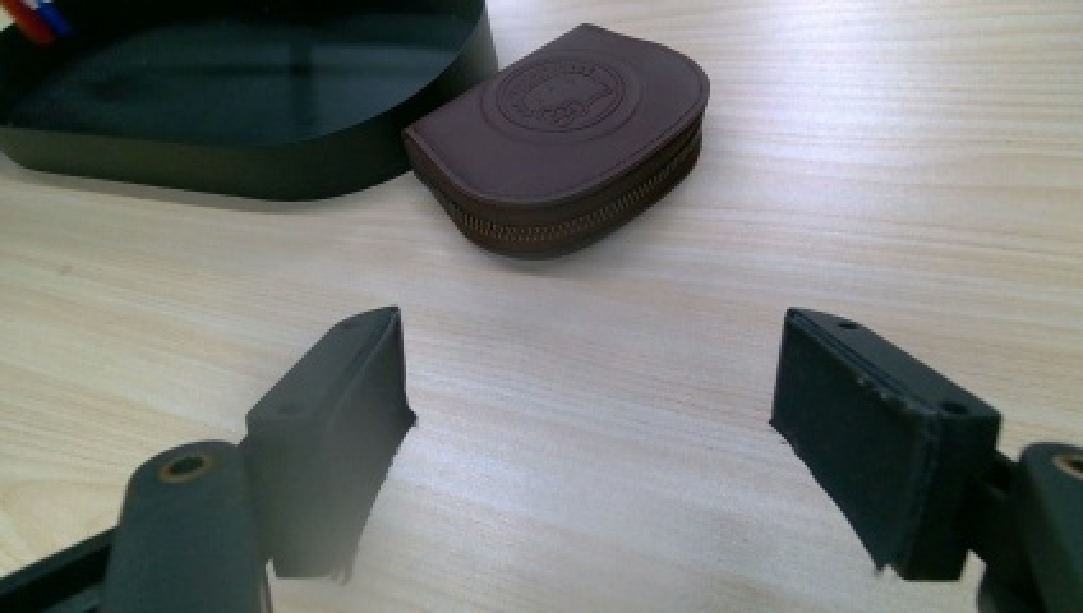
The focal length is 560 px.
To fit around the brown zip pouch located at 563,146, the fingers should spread 11 centimeters.
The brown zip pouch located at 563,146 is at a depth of 19 centimeters.
